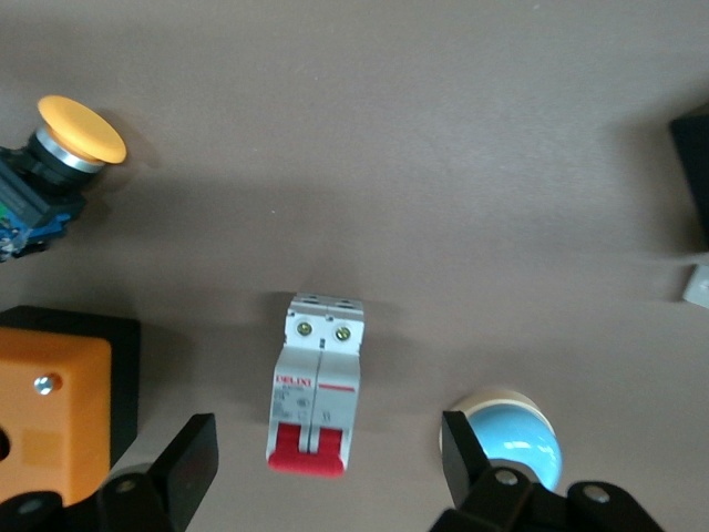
Which one is more in the foreground, the point at (79, 358) or the point at (450, 243)?
(1) the point at (450, 243) (2) the point at (79, 358)
(2) the point at (79, 358)

What is the distance between the camera and the point at (481, 513)?
(1) 4in (2) 1in (3) 2in (4) 7in
(1) 4in

Which is at a greater distance from the camera, the point at (64, 45) or the point at (51, 388)?
(1) the point at (51, 388) (2) the point at (64, 45)
(2) the point at (64, 45)

